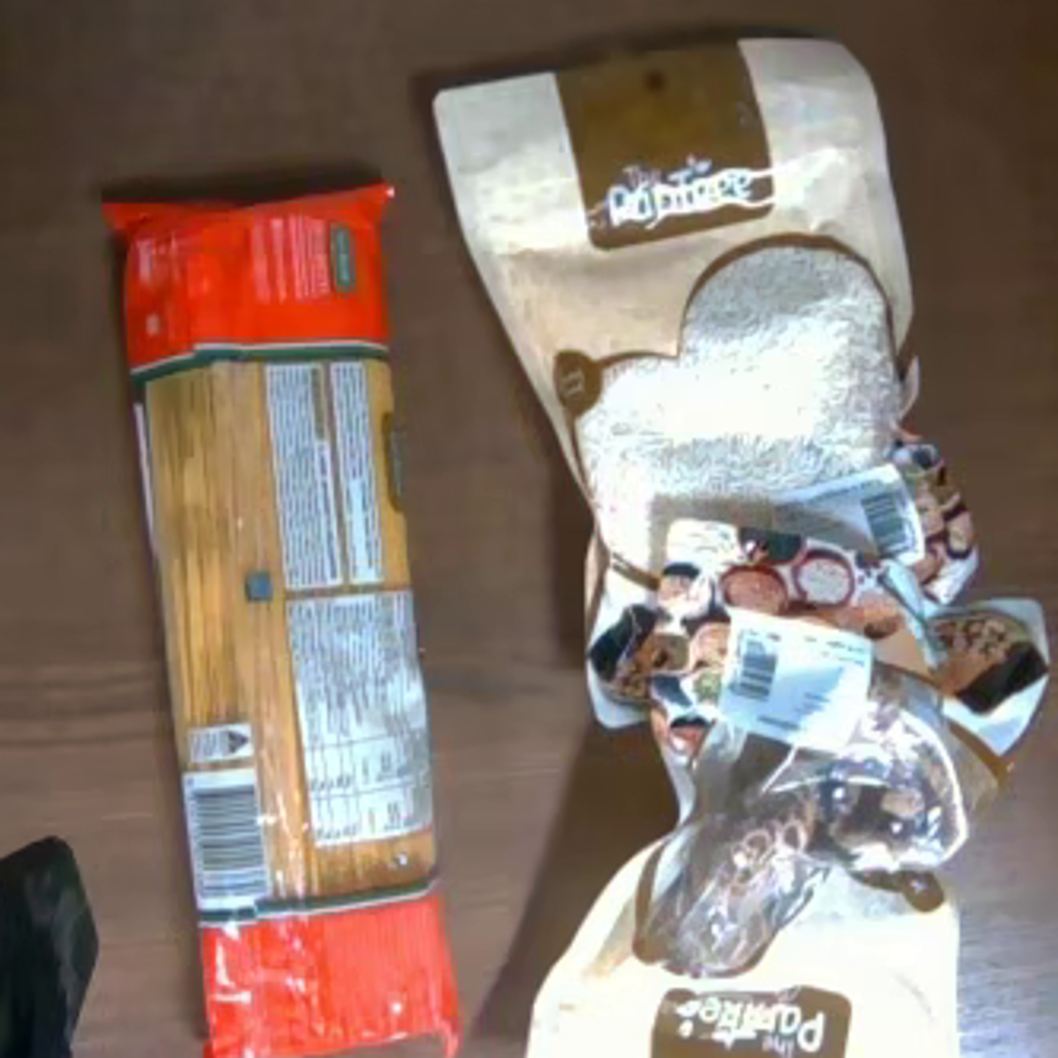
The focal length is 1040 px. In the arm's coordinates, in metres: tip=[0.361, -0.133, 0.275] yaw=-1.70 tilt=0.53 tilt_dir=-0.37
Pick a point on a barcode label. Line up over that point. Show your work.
Barcode label: at (223, 827)
Spot straight below the gripper: (493, 676)
Offset right in the image ~ -0.087 m
Offset up in the image ~ -0.047 m
Image right, in the arm's axes = (cos(yaw), sin(yaw)) = (cos(-1.70), sin(-1.70)) = (-0.129, -0.992)
Image up, in the arm's axes = (-sin(yaw), cos(yaw)) = (0.992, -0.129)
Move = offset right * image right + offset up * image up = -0.087 * (-0.129, -0.992) + (-0.047) * (0.992, -0.129) = (-0.035, 0.092) m
Target = tip + move = (0.361, -0.133) + (-0.035, 0.092) = (0.326, -0.041) m
Distance to move = sqrt((-0.035)**2 + 0.092**2) = 0.098 m
Lined up to begin with (within 0.02 m)? 0.098 >= 0.02, so no
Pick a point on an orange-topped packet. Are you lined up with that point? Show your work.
Orange-topped packet: at (252, 281)
Spot straight below the gripper: (493, 676)
Offset right in the image ~ -0.083 m
Offset up in the image ~ 0.131 m
Image right, in the arm's axes = (cos(yaw), sin(yaw)) = (cos(-1.70), sin(-1.70)) = (-0.129, -0.992)
Image up, in the arm's axes = (-sin(yaw), cos(yaw)) = (0.992, -0.129)
Move = offset right * image right + offset up * image up = -0.083 * (-0.129, -0.992) + 0.131 * (0.992, -0.129) = (0.141, 0.065) m
Target = tip + move = (0.361, -0.133) + (0.141, 0.065) = (0.502, -0.068) m
Distance to move = sqrt(0.141**2 + 0.065**2) = 0.155 m
Lined up (within 0.02 m)? 0.155 >= 0.02, so no
